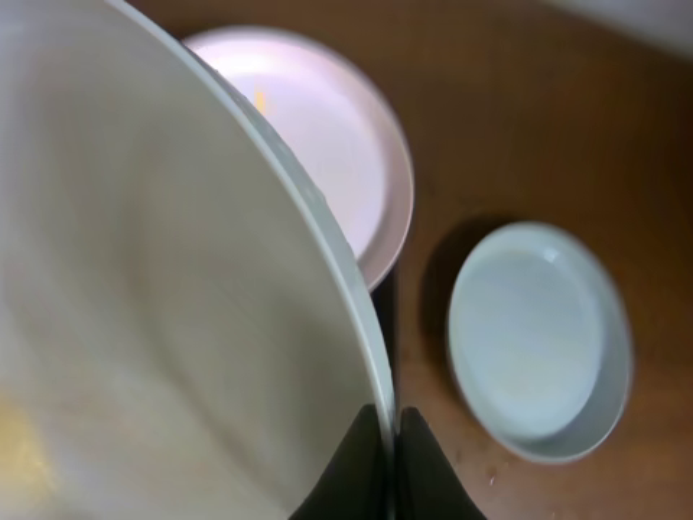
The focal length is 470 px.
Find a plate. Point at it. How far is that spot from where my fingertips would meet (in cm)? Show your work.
Where the fingertips would meet: pixel (387, 430), depth ~ 9.5 cm
Plate: pixel (314, 96), depth ~ 33.2 cm
Ahead = object depth - fingertip depth = 33.2 - 9.5 = 23.7 cm
Right of the fingertips ~ -5.3 cm
Down from the fingertips ~ -15.0 cm
Total distance = sqrt(ahead**2 + right**2 + down**2) = sqrt(23.7**2 + (-5.3)**2 + (-15.0)**2) = 28.5 cm
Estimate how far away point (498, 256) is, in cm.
38.6
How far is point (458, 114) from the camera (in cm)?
42.5
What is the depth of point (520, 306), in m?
0.386
